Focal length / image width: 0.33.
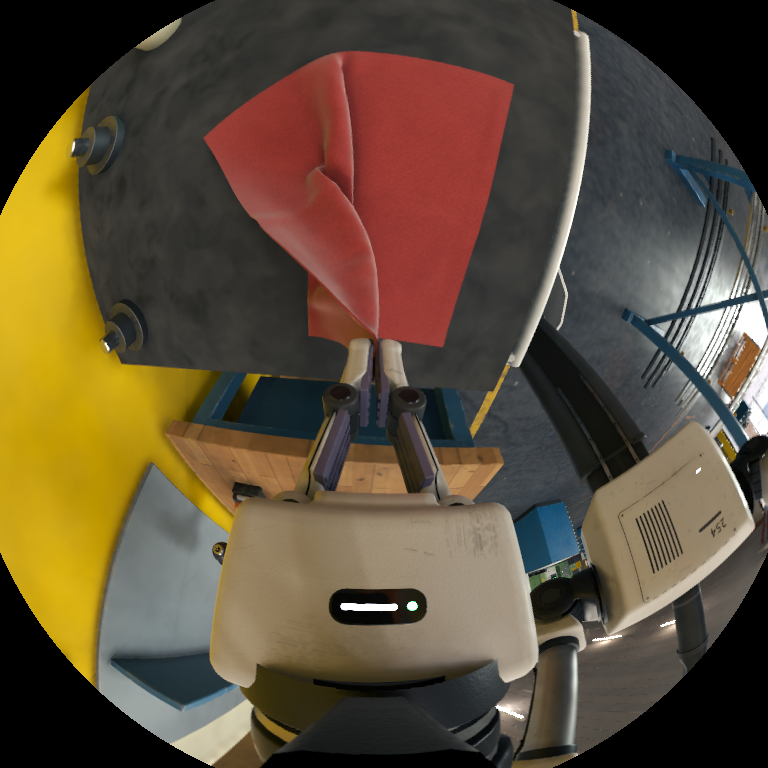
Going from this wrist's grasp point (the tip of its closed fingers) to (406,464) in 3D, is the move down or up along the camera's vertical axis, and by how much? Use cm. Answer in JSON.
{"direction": "down", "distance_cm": 3.8}

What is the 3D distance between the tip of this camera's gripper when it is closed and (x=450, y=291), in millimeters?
147

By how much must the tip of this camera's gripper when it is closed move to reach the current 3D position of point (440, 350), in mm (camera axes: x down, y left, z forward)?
(-31, -69, 144)

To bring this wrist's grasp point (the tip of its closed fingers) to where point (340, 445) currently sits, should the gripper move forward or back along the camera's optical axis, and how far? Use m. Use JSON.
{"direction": "back", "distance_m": 0.045}

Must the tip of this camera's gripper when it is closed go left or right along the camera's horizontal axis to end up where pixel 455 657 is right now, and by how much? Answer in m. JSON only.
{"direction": "right", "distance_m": 0.019}

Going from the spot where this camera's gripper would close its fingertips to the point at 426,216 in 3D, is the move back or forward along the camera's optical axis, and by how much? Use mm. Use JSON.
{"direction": "forward", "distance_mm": 48}

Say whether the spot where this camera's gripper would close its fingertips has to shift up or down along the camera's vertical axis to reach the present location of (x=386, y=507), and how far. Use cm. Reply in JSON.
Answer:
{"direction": "down", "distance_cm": 3.7}

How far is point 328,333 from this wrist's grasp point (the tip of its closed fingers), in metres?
0.113

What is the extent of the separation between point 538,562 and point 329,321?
4.199m

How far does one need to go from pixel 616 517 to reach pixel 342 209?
0.533 m

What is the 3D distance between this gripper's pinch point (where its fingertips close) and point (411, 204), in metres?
0.155

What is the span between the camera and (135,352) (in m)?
0.262

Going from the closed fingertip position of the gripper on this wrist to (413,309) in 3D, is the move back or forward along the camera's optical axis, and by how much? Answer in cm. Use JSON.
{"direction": "forward", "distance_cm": 11.0}

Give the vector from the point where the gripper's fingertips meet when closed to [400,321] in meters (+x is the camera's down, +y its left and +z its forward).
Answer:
(-0.057, -0.022, 0.119)

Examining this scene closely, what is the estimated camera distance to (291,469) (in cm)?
46.6

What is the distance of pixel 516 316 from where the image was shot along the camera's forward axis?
24.9 cm

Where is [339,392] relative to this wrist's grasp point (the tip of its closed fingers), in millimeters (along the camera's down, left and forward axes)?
(10, 13, -35)

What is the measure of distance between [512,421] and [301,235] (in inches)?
75.90

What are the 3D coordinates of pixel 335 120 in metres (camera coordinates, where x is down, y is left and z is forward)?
(-0.202, 0.037, 0.115)

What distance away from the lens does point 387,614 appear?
0.034m
